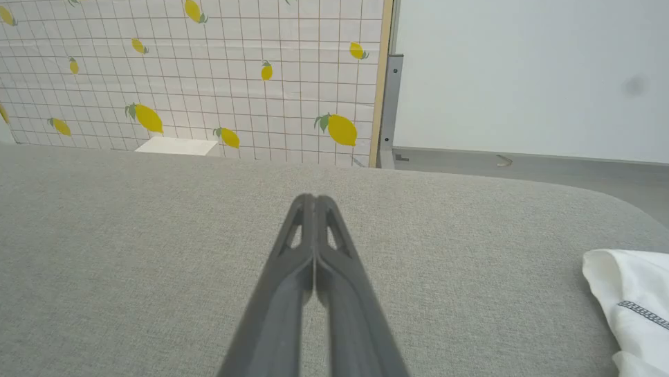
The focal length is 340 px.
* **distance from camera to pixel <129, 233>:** 0.316 m
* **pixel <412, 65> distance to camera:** 0.989 m
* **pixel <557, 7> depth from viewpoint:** 0.879 m
